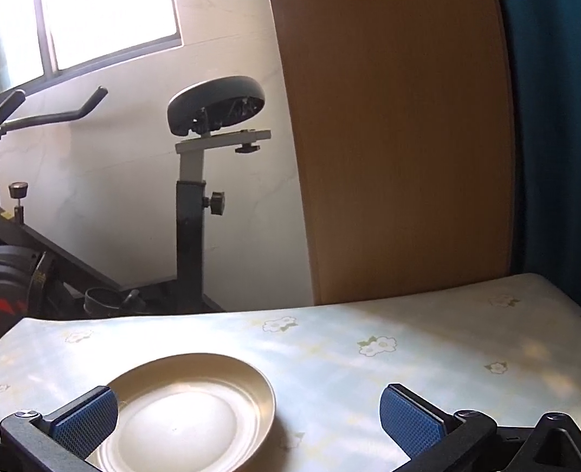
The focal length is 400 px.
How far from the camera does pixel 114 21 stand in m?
1.11

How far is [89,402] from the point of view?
0.325 ft

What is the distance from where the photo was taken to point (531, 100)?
471 mm

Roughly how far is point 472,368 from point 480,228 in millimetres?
244

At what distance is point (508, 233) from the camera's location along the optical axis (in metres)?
0.55

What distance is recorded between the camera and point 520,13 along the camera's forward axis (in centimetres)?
43.3

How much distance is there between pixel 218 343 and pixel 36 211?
3.355ft

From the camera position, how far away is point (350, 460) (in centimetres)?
28.8

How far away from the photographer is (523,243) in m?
0.56

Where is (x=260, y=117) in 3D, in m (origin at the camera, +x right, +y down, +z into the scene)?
(-0.076, -0.323, 1.069)

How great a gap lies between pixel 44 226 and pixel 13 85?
562 millimetres

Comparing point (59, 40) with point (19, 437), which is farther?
point (59, 40)

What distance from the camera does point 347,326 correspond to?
48.6 cm

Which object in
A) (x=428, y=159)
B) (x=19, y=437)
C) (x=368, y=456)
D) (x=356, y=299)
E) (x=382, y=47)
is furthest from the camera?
(x=356, y=299)

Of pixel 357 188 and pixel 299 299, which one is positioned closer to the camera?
pixel 357 188

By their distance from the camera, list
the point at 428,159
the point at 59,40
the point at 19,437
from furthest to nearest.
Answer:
the point at 59,40 > the point at 428,159 > the point at 19,437

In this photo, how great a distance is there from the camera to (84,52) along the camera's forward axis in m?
1.14

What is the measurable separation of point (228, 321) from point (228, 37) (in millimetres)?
812

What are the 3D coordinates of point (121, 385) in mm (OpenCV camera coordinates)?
(-175, 153, 374)

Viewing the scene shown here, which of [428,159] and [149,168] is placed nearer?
[428,159]

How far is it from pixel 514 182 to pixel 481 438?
54.9cm

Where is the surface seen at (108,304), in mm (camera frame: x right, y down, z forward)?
(-367, 133, 753)

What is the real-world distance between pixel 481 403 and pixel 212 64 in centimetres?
101.4
